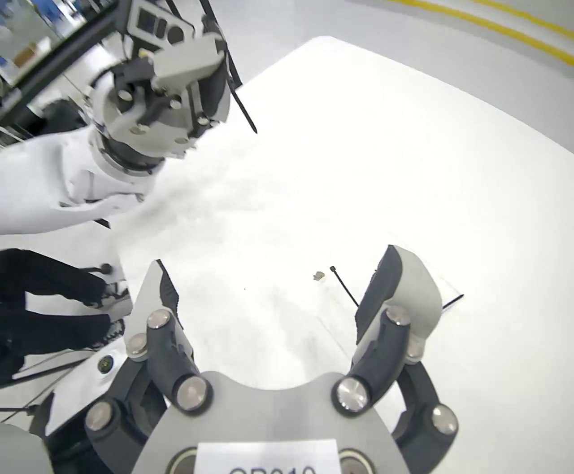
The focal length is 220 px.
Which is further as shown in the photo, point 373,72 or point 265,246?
point 373,72

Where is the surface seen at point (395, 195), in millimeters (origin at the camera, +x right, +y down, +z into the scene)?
(145, -40, 298)

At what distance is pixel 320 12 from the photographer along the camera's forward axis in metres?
1.183

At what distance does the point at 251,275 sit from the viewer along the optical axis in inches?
11.26

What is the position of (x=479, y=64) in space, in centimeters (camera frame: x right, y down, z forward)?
(78.0, -65.5, 84.5)

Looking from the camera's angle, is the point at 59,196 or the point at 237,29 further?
the point at 237,29

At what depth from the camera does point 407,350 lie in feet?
0.227

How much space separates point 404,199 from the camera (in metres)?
0.293

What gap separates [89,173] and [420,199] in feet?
1.305

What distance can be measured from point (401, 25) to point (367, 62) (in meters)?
1.016

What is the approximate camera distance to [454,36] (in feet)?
3.044

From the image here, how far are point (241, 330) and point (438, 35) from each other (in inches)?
55.66

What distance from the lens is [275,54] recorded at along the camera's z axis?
3.678ft

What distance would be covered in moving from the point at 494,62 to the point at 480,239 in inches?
42.74

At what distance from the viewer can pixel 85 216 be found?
0.830ft

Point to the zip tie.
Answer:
(241,110)

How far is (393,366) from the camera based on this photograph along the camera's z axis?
64 millimetres

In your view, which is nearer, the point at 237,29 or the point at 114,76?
the point at 114,76
